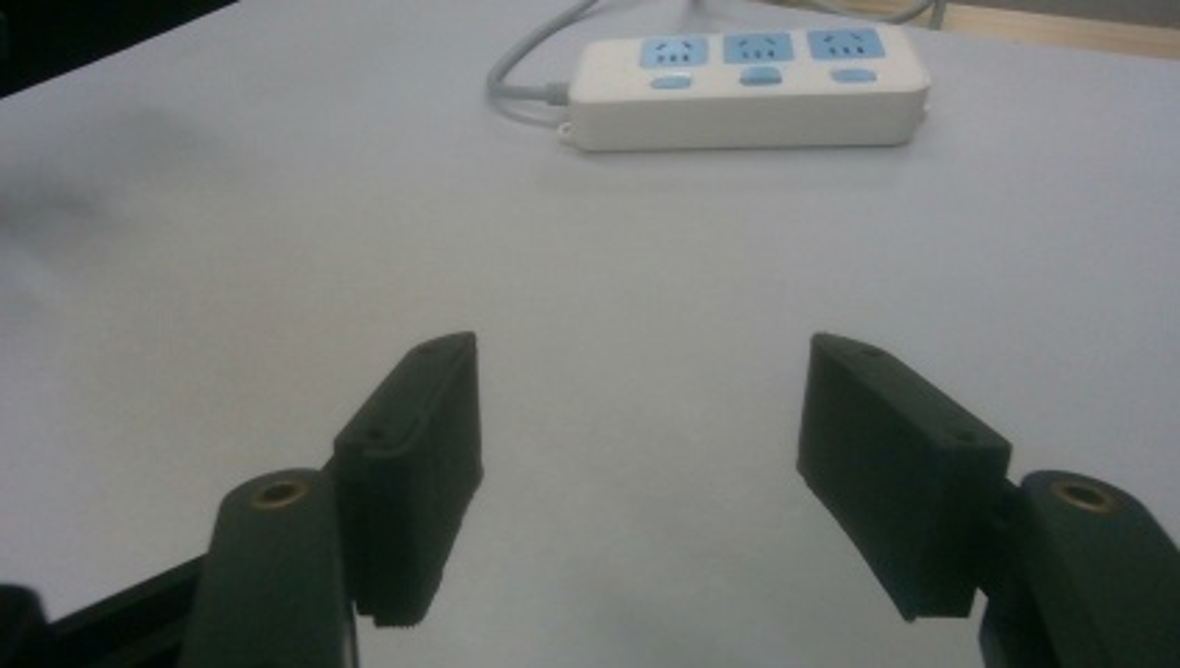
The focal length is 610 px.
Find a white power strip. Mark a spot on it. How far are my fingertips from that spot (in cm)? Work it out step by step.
Where the fingertips would meet: at (636, 380), depth ≈ 11.2 cm
White power strip: at (791, 87), depth ≈ 27.6 cm
Ahead = object depth - fingertip depth = 27.6 - 11.2 = 16.4 cm
Right of the fingertips ≈ 8.5 cm
Down from the fingertips ≈ -12.2 cm
Total distance = √(ahead² + right² + down²) = √(16.4² + 8.5² + (-12.2)²) = 22.1 cm
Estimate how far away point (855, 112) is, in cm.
27.4
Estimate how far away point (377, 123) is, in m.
0.357
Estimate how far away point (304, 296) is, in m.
0.261
